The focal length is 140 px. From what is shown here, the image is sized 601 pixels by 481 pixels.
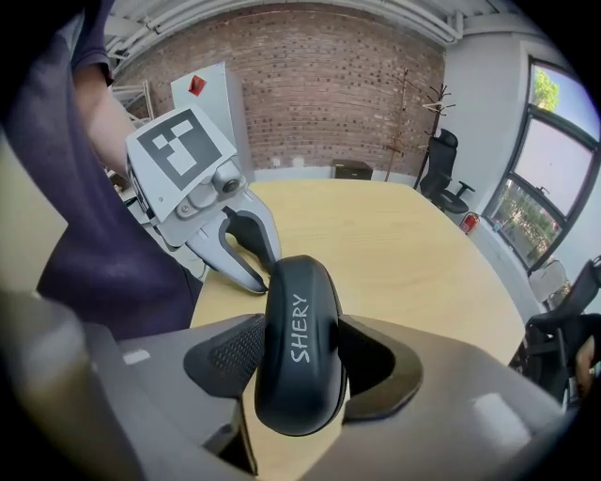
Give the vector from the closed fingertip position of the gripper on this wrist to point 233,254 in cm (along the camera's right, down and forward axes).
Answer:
(-6.4, -4.2, 3.3)

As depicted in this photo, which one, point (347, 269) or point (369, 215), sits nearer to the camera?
point (347, 269)

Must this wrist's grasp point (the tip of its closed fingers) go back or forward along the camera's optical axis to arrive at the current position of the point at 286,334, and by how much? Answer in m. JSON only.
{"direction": "back", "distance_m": 0.023}

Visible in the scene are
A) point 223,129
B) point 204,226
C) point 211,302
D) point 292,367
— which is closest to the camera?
point 292,367

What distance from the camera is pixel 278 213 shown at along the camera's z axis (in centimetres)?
30.2

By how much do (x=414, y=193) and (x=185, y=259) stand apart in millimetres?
1789

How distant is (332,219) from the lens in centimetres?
28.4

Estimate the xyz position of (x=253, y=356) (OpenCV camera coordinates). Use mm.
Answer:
(-31, 73, 74)

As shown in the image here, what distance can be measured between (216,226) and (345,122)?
1965 millimetres

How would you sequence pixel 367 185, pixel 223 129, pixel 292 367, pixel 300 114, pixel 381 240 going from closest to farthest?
1. pixel 292 367
2. pixel 381 240
3. pixel 367 185
4. pixel 223 129
5. pixel 300 114

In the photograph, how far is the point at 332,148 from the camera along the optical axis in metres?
1.59

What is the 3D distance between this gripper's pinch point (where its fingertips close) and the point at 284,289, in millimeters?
18

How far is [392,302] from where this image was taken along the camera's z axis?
156 mm

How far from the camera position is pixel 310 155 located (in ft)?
5.42

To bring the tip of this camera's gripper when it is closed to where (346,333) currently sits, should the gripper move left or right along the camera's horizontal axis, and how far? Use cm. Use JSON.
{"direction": "right", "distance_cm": 3.5}

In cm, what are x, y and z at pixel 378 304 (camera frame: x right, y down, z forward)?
(9.8, 7.7, 15.7)

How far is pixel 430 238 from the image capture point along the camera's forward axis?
0.796 feet

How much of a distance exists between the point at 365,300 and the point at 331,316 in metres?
0.09

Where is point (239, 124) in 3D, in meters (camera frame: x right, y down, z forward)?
(-0.606, -1.184, 1.097)

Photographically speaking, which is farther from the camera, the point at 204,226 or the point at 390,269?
the point at 390,269

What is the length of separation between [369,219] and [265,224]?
0.742ft

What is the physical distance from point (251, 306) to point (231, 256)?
0.07 metres

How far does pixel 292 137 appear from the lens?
1.48m

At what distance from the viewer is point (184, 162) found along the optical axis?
0.269 ft

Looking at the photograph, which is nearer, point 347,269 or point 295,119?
point 347,269

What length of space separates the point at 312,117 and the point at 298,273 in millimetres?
1901

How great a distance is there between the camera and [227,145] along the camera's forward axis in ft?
0.35
